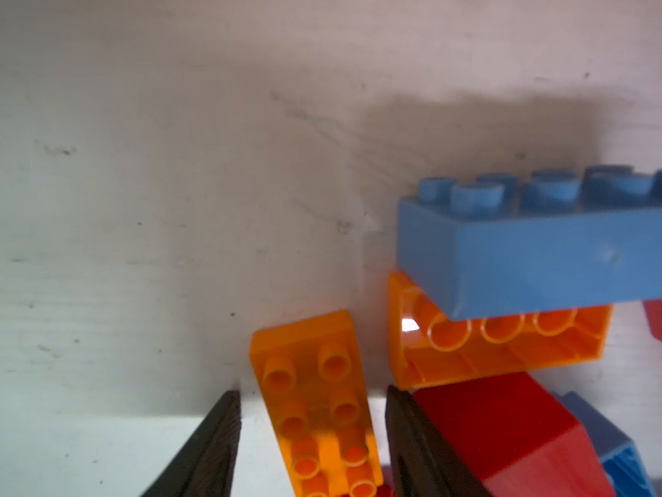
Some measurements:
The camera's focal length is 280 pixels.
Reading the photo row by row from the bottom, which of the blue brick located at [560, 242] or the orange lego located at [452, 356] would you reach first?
the orange lego
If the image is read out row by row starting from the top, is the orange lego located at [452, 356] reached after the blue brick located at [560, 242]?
yes
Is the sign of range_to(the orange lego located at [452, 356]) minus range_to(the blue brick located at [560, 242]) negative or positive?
positive
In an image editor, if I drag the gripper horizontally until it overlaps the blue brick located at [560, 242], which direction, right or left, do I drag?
right
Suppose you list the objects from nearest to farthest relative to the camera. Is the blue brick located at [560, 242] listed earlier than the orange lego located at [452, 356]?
yes
